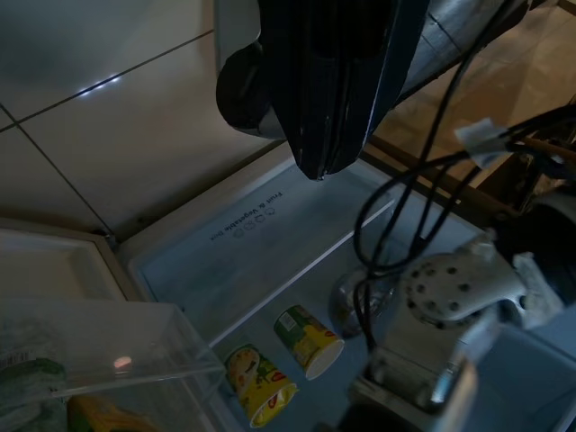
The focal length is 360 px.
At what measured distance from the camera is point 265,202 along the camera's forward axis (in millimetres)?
694

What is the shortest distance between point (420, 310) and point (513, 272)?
0.216 ft

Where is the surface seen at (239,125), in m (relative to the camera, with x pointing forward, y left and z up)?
(0.418, 0.057, 0.114)

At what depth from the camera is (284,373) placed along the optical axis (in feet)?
1.936

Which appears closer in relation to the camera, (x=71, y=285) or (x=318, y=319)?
(x=71, y=285)

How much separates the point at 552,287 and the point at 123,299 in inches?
18.91

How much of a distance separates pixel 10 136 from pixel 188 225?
28.4 cm

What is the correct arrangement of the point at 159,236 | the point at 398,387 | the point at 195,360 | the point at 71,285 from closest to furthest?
1. the point at 398,387
2. the point at 195,360
3. the point at 71,285
4. the point at 159,236

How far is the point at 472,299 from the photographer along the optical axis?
0.770ft

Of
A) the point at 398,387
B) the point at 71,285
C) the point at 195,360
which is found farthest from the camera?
the point at 71,285

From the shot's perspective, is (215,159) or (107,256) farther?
(215,159)

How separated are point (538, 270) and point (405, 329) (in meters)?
0.095

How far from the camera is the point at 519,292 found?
0.235 meters

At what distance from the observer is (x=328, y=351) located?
0.571 metres

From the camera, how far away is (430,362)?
0.227 metres

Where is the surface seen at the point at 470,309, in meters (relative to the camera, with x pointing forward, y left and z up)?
(0.233, -0.120, -0.057)

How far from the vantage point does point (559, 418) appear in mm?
517

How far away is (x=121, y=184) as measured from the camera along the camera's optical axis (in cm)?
60.3

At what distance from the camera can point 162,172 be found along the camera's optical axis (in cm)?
63.9

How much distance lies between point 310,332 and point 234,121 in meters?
0.351

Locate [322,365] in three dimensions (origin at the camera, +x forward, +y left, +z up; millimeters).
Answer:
(582, -56, -234)

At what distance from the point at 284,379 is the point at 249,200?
0.329 meters
